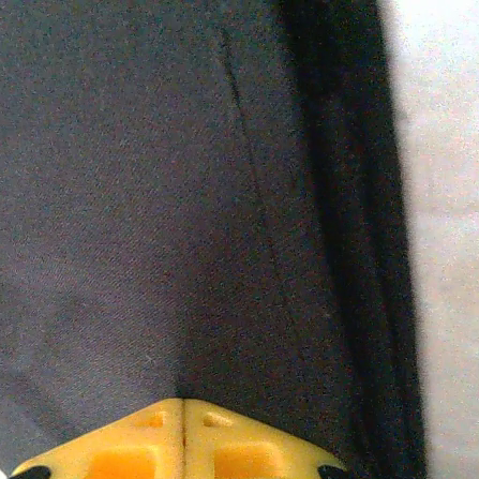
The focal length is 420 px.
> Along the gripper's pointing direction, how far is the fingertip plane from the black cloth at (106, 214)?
The black cloth at (106, 214) is 2.8 centimetres ahead.
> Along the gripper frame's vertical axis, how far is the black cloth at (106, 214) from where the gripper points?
Shift 3.8 centimetres up.
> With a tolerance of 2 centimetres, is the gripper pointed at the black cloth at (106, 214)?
no
